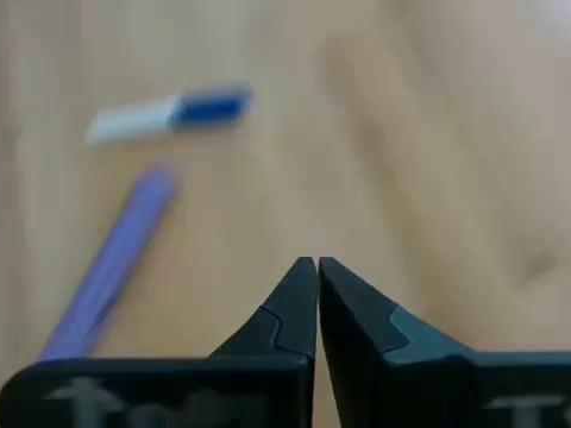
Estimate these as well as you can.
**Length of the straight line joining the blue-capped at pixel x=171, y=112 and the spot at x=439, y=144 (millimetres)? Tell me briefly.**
Somewhere around 144 mm.

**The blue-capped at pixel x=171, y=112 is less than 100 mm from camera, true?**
No

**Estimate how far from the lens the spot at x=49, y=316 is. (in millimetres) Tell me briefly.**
That's 189 mm.

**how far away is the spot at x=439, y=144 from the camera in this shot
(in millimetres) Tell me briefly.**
Estimated at 194 mm.

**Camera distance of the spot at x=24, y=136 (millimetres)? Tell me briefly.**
Maybe 223 mm.

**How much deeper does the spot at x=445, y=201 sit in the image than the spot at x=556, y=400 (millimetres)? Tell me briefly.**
150 mm farther.

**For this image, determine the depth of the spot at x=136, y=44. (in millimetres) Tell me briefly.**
235 mm.

